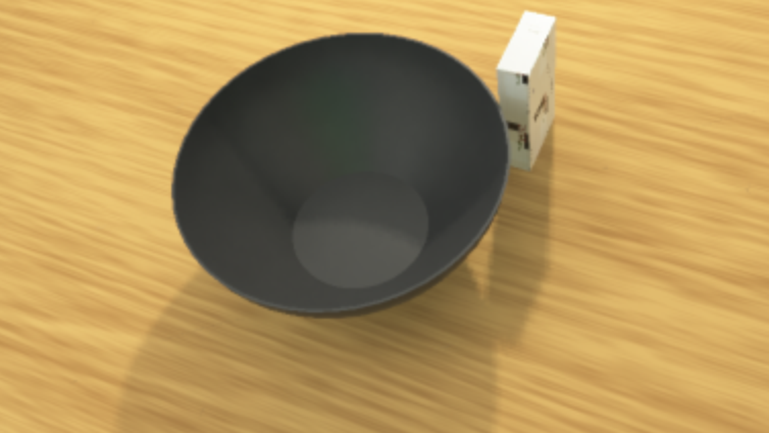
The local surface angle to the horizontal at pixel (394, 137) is 45 degrees.
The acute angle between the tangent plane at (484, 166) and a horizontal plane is 56 degrees.
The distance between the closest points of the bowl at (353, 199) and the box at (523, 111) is 0.3 in.
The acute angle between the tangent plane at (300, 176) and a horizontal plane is 43 degrees.
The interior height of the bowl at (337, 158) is 3.7 in.
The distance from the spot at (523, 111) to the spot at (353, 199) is 6.4 in.
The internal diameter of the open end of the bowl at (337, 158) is 9.9 in.
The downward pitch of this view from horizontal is 55 degrees.
